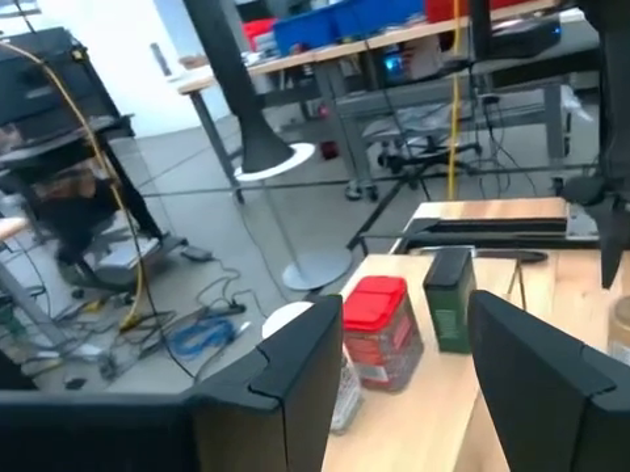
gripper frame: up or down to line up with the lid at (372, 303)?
down
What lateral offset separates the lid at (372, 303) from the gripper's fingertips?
left by 1.0 cm
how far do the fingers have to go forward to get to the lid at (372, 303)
~22.3 cm
